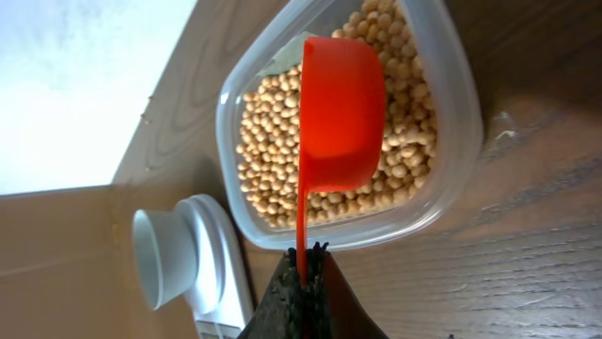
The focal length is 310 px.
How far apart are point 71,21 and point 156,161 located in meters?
0.28

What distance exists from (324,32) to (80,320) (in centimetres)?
113.1

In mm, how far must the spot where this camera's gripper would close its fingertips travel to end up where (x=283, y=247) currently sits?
80

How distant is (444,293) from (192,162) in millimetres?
379

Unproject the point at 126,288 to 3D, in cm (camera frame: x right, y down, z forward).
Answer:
(-54.6, 38.4, 96.2)

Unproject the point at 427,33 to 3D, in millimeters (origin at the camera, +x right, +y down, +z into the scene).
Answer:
(43, -45, 102)

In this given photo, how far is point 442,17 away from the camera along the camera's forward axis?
9.9cm

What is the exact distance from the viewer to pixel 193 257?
13.88 inches

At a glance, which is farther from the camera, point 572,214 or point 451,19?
point 451,19

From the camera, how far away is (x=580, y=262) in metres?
0.13

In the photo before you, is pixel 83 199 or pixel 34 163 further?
pixel 83 199

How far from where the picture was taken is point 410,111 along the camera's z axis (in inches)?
5.32

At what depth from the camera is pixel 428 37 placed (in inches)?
3.99

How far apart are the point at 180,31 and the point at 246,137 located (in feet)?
1.08

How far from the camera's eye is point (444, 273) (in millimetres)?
175

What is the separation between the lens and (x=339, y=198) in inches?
6.68

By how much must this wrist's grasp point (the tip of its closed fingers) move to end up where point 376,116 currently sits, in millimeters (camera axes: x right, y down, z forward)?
(26, -52, 6)

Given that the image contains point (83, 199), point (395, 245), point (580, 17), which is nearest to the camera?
point (580, 17)

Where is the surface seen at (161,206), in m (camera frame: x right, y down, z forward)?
(-0.268, 0.076, 0.595)

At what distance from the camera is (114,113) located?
2.018 feet

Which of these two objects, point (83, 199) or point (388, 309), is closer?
point (388, 309)

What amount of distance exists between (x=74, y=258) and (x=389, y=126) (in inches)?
44.59

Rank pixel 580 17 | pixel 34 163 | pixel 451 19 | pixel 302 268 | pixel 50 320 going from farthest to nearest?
pixel 50 320 > pixel 34 163 > pixel 451 19 > pixel 580 17 > pixel 302 268

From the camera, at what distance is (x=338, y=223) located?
5.73 inches

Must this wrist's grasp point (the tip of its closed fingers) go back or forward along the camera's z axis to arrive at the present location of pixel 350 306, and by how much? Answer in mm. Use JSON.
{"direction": "back", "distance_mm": 31}

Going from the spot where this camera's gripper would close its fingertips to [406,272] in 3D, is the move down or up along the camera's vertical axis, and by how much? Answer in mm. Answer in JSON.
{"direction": "down", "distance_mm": 32}

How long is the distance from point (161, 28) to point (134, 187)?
470mm
